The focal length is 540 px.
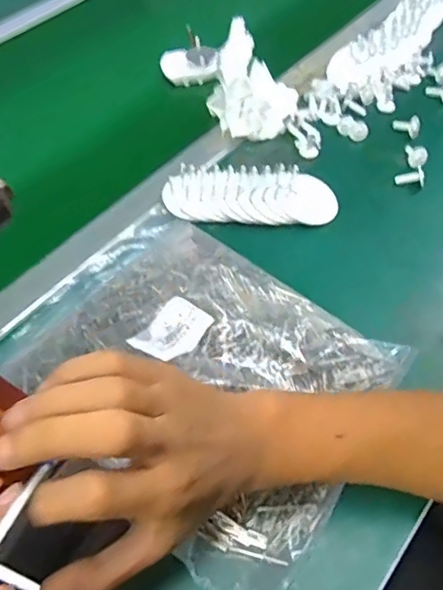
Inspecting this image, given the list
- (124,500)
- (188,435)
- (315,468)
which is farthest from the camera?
(315,468)

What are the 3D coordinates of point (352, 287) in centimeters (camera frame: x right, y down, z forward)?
(12.2, -0.7, 49.8)

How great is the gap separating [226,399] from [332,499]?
125 mm

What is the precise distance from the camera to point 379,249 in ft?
1.648

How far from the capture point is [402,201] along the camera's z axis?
0.527 metres

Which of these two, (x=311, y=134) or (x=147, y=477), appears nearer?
(x=147, y=477)

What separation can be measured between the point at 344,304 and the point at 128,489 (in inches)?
12.46

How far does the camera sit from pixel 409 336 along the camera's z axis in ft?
1.534

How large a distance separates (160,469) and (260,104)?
456mm

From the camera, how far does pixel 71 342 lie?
42.4cm

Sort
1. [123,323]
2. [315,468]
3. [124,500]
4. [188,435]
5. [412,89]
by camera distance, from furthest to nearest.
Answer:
[412,89] > [123,323] > [315,468] > [188,435] > [124,500]

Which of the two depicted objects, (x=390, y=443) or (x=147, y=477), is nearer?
(x=147, y=477)

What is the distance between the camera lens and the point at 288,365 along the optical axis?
403 mm

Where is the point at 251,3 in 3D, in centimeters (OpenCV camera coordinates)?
(9.2, -90.3, 162.8)

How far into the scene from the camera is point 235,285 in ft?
1.507

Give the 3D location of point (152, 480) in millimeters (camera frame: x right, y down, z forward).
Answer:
(-30, 79, 234)

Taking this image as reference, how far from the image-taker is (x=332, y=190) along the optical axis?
53.8cm

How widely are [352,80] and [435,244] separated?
25.3cm

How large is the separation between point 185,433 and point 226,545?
13.5cm

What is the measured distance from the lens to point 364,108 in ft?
2.010

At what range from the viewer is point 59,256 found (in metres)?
0.521

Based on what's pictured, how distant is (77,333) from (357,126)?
370 mm
